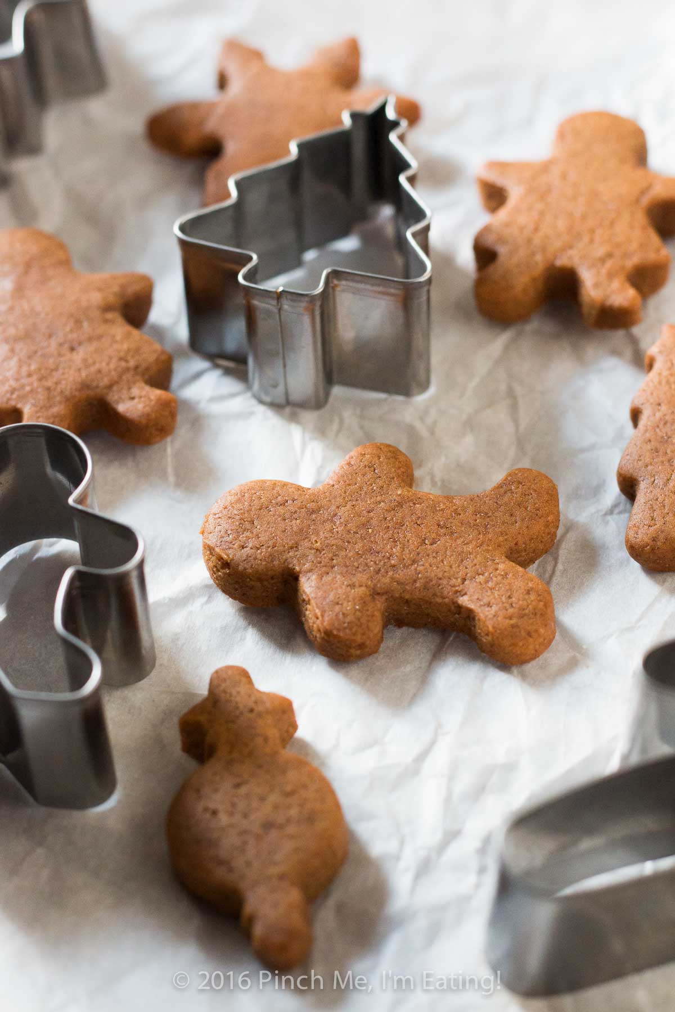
Straight-line distance, the christmas tree cookie cutter at (341, 301) to the spot at pixel (280, 681): 7.1 centimeters.
Taking depth into account, the spot at pixel (256, 759) and the spot at pixel (547, 206) are 13.4 centimeters apart.
Judging by eye, the spot at pixel (547, 206) is 33.1 centimeters from the camera.
